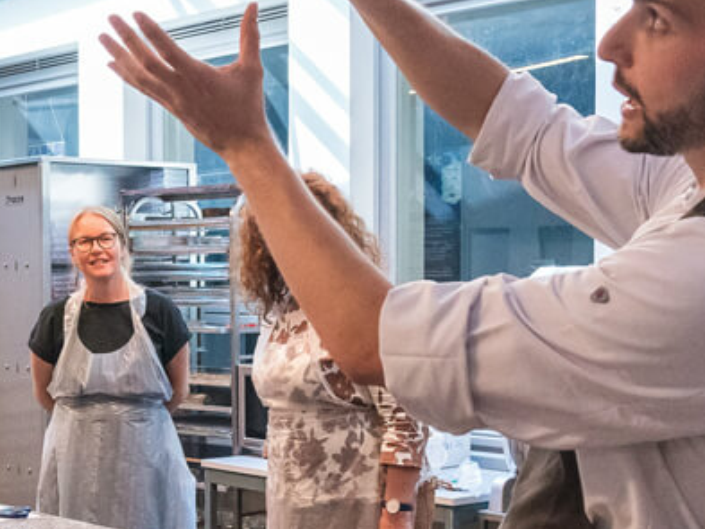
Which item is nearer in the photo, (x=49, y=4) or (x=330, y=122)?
(x=330, y=122)

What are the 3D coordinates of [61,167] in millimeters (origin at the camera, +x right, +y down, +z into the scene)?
(-1306, -434, 6114)

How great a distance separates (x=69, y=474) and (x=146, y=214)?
1887 millimetres

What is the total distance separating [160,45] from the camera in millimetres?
1189

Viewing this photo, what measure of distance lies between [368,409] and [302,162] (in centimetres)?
256

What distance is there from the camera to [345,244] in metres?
1.20

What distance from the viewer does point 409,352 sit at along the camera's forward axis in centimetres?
114

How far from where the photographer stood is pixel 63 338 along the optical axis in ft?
15.2

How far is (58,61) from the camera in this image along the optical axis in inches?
290

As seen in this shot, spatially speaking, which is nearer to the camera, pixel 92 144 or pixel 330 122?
pixel 330 122

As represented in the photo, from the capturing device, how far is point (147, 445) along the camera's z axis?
4475mm

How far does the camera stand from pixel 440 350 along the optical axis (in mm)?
1135

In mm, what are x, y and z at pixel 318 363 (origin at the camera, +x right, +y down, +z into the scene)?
(-87, 243, 3388)

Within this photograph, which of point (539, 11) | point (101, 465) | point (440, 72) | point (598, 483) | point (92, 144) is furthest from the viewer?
point (92, 144)

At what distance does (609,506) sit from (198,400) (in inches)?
180

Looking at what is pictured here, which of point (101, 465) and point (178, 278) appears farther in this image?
point (178, 278)

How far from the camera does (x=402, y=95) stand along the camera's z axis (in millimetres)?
5731

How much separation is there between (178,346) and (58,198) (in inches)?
70.4

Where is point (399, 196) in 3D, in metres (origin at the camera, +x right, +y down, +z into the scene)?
(0.18, -0.28, 5.75)

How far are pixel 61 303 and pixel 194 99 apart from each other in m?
3.62

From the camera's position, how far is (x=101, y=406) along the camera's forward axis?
4473 mm

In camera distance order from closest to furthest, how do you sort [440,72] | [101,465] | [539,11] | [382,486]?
[440,72]
[382,486]
[101,465]
[539,11]

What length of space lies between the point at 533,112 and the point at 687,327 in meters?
0.52
